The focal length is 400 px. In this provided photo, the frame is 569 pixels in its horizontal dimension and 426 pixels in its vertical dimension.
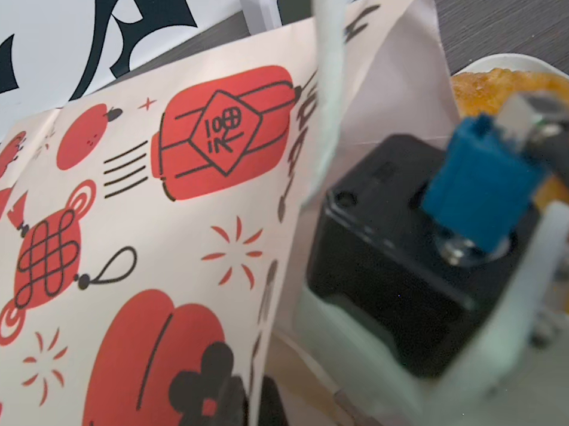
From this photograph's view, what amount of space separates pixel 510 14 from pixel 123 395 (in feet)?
1.363

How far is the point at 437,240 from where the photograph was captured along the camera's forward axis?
2.74 inches

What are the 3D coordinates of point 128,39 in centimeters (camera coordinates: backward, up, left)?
(-45.0, 19.6, 18.8)

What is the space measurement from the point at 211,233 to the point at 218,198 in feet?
0.039

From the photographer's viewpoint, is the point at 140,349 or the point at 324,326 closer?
the point at 324,326

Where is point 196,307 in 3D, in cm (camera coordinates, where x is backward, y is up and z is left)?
(-12.1, -2.6, 2.7)

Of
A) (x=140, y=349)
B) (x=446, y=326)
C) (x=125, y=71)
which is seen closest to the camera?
(x=446, y=326)

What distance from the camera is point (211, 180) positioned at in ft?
0.460

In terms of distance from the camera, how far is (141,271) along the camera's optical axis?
137 millimetres

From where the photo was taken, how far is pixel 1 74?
410mm

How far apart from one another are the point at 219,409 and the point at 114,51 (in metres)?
0.469

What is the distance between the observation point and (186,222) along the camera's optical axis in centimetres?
13.7

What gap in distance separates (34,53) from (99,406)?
429 mm

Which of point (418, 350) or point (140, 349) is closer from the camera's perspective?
point (418, 350)

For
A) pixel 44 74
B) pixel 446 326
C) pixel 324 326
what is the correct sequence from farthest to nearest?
pixel 44 74 → pixel 324 326 → pixel 446 326

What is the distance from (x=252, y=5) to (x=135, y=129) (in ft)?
0.779

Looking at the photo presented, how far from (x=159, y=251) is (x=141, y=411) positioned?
46 millimetres

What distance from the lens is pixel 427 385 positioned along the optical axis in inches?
3.01

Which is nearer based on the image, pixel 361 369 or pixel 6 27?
pixel 361 369

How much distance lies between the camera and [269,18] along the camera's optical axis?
361 millimetres

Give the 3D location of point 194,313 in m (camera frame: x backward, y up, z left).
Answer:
(-0.121, -0.027, 0.027)

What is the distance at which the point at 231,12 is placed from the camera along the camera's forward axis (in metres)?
0.486

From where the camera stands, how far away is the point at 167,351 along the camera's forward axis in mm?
120
